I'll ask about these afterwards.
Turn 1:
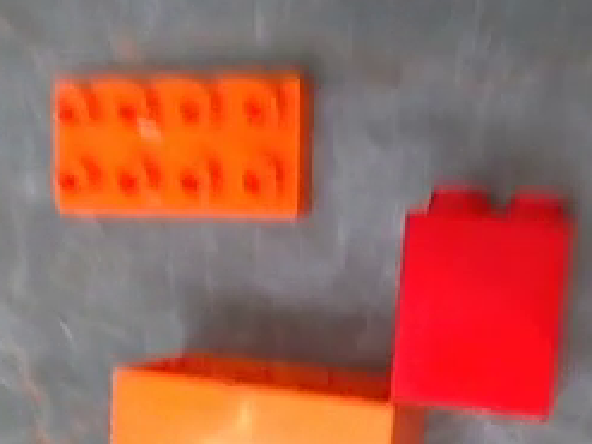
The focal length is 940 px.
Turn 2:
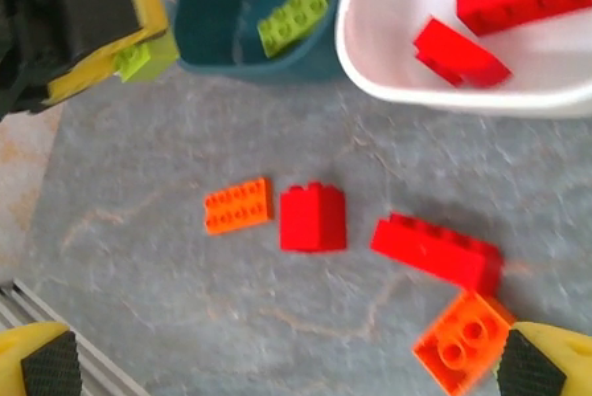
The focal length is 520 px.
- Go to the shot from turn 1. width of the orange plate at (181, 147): 3.3 cm
